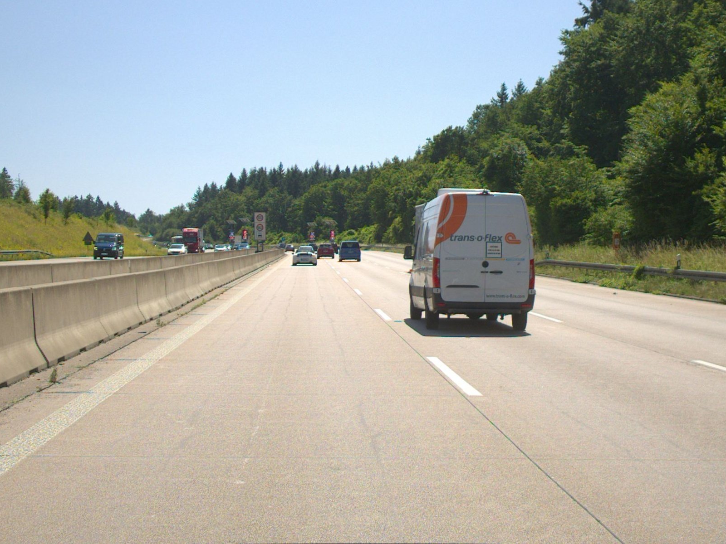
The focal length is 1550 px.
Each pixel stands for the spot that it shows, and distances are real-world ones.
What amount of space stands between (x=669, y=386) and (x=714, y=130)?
190 ft

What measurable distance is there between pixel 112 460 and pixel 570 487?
3495 mm

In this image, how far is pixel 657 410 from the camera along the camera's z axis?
1585cm

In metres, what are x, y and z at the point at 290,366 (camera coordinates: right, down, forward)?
(-0.98, 1.27, 20.95)

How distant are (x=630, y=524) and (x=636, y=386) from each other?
9.42m

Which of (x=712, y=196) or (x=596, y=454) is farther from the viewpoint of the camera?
(x=712, y=196)

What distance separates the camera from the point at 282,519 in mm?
9161

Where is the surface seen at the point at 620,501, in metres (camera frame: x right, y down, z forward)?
(1.66, 1.47, 10.01)

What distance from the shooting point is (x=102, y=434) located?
43.9ft

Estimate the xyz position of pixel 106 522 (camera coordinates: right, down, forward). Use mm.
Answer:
(-1480, 1437, 8991)

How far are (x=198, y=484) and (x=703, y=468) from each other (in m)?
3.78

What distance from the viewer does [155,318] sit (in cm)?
3111

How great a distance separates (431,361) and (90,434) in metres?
9.41

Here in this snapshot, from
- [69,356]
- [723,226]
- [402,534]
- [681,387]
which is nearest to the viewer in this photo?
[402,534]

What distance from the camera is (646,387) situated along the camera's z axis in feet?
60.6

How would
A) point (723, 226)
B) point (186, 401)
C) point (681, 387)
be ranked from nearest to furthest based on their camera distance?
1. point (186, 401)
2. point (681, 387)
3. point (723, 226)

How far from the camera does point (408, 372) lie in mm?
20175

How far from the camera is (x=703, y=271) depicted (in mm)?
54364

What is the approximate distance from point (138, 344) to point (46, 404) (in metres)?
9.51

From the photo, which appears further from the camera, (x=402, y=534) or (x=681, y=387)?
(x=681, y=387)

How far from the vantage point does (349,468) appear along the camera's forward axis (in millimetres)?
11455

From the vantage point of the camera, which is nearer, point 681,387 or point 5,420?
point 5,420

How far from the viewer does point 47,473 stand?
1101cm
